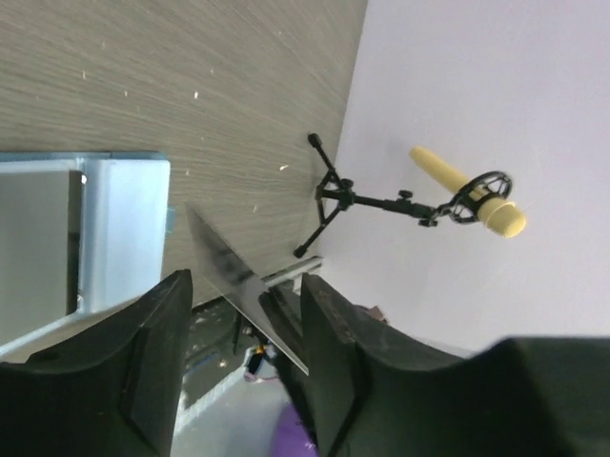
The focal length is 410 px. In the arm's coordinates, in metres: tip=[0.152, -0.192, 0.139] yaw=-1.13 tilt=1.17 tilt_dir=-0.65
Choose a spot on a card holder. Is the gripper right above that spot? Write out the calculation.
Card holder: pixel (125, 229)
Spot straight below the gripper: (16, 221)
Error right in the image ≈ 0.066 m
Error up in the image ≈ -0.031 m
Image right, in the arm's axes = (cos(yaw), sin(yaw)) = (cos(-1.13), sin(-1.13)) = (0.427, -0.904)
Image up, in the arm's axes = (-sin(yaw), cos(yaw)) = (0.904, 0.427)
Move = error right · image right + error up · image up = 0.066 · (0.427, -0.904) + (-0.031) · (0.904, 0.427) = (0.000, -0.073) m
New position = tip + move = (0.152, -0.192) + (0.000, -0.073) = (0.152, -0.265) m
Length of the move = √(0.000² + (-0.073)²) = 0.073 m
Lined up (within 0.02 m)? 0.073 ≥ 0.02, so no
